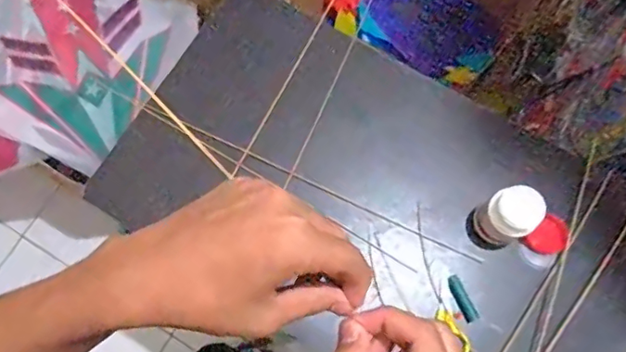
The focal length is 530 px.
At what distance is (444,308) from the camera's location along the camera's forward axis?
67.2cm

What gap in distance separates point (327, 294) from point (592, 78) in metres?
0.882

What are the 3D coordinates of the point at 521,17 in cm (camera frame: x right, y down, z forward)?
(50.4, -38.5, 137.7)

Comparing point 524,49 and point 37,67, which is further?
point 524,49

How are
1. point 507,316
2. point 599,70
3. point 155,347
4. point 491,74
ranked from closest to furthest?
point 507,316 → point 599,70 → point 155,347 → point 491,74

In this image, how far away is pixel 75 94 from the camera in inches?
40.96

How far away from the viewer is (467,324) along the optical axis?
669 mm

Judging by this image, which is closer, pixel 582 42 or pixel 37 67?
pixel 37 67

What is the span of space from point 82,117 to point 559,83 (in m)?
0.986

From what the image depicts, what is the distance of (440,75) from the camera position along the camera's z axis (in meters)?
1.418

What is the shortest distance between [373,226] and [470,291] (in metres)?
0.144

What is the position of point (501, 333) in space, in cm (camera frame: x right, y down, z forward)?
(22.8, 19.3, 66.9)

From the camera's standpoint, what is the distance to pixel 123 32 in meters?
1.063

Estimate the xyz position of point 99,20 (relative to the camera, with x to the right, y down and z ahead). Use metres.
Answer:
(-0.439, -0.319, 1.070)

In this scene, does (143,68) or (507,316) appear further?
(143,68)

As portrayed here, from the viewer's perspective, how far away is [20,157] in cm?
101.8

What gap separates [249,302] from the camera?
0.277 m

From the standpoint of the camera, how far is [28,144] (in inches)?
40.08

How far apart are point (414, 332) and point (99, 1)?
3.396 feet

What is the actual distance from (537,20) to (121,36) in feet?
3.242

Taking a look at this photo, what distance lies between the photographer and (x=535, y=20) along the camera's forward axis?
1.379 m

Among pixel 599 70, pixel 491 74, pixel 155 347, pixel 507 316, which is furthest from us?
pixel 491 74

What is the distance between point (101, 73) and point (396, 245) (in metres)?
0.697
